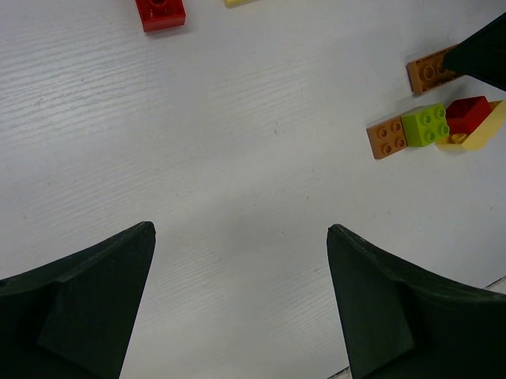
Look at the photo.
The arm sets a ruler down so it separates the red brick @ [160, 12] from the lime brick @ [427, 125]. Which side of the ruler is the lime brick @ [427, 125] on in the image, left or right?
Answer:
right
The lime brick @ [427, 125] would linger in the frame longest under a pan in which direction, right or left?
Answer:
right
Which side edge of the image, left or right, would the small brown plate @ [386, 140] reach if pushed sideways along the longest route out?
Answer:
left
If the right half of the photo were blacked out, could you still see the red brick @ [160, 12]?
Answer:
yes
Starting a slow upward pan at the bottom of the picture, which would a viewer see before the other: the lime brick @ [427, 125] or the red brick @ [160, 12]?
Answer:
the lime brick
